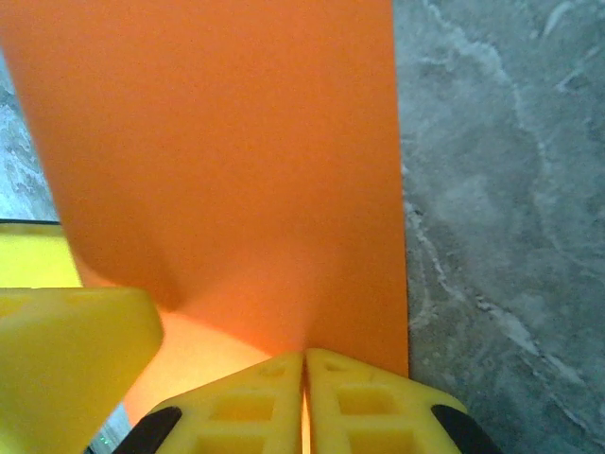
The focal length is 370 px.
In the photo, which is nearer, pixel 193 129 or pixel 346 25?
pixel 346 25

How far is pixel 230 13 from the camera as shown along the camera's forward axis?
72 mm

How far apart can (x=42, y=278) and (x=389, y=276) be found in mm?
115

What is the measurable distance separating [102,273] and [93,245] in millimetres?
10

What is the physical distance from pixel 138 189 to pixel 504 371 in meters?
0.099

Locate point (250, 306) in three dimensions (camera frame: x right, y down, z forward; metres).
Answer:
(-0.014, 0.021, 0.096)

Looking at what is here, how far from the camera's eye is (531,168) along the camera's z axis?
0.164 ft

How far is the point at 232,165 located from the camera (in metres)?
0.084

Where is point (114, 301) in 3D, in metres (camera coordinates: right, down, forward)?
(-0.039, 0.015, 0.076)

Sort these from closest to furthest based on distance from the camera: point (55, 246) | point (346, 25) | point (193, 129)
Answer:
point (346, 25) → point (193, 129) → point (55, 246)

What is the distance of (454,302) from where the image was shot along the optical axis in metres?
0.063

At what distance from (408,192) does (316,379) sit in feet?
0.135

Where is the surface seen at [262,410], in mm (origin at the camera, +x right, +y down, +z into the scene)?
(-8, 35, 71)

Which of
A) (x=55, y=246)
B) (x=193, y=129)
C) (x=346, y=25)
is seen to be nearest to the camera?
(x=346, y=25)

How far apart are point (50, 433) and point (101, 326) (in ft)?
0.062

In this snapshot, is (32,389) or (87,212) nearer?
(32,389)

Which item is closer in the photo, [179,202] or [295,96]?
[295,96]

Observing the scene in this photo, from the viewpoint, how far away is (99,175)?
0.113 meters

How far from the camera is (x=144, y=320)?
0.269 feet

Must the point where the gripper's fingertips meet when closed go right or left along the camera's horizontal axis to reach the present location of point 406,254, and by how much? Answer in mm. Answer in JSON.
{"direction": "right", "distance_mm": 17}

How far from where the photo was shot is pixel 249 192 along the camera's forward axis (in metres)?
0.084

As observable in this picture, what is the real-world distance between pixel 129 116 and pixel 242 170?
4.0 centimetres

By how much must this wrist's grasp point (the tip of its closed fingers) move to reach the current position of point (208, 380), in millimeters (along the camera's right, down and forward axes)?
(-32, 14, 26)

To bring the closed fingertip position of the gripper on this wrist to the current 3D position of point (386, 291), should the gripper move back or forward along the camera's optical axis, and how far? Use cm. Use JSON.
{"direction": "back", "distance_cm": 2.2}

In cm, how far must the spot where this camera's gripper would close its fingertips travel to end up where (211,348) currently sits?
3.5

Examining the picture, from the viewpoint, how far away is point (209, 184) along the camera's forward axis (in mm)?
91

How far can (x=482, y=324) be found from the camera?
0.201 feet
